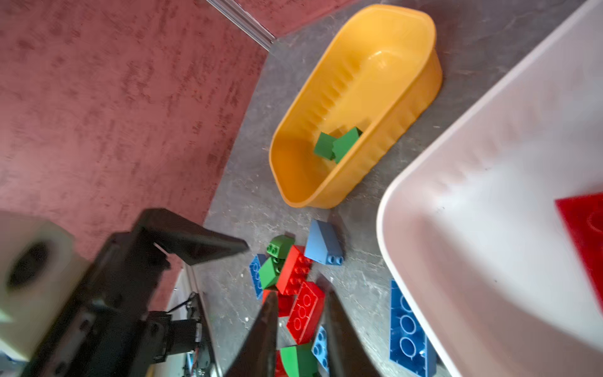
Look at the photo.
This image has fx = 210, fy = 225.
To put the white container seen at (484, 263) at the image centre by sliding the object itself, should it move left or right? Left
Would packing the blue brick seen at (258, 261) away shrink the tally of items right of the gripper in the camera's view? No
